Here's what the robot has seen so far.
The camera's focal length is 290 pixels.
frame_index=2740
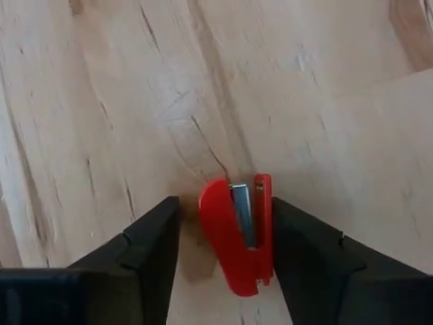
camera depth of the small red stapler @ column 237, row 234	97 millimetres
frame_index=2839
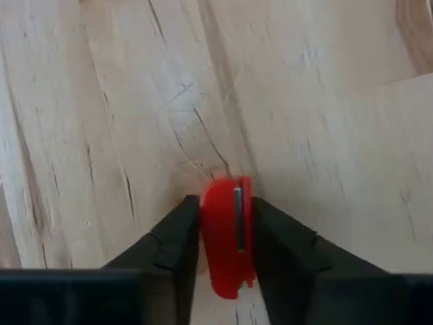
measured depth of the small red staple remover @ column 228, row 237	97 millimetres
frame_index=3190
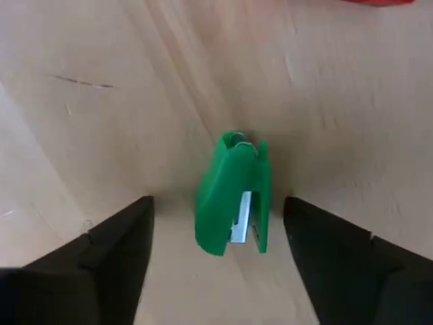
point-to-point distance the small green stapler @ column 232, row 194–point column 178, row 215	32 millimetres
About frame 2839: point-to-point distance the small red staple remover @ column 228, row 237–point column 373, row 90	78 millimetres
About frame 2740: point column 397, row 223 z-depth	114 millimetres
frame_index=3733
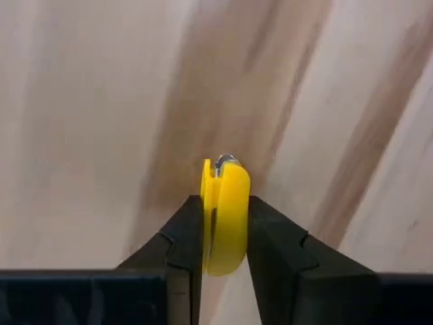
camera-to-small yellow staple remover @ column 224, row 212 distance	93 millimetres
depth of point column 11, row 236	103 millimetres
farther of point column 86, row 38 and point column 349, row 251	point column 349, row 251
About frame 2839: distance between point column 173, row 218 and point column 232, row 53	64 millimetres
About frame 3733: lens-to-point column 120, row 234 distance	111 millimetres
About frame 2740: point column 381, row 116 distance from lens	115 millimetres
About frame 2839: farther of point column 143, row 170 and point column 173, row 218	point column 143, row 170
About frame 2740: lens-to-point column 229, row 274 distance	96 millimetres
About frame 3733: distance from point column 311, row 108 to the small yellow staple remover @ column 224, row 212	52 millimetres
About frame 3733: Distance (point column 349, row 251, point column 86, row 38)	136 millimetres
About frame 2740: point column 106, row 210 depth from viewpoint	104 millimetres
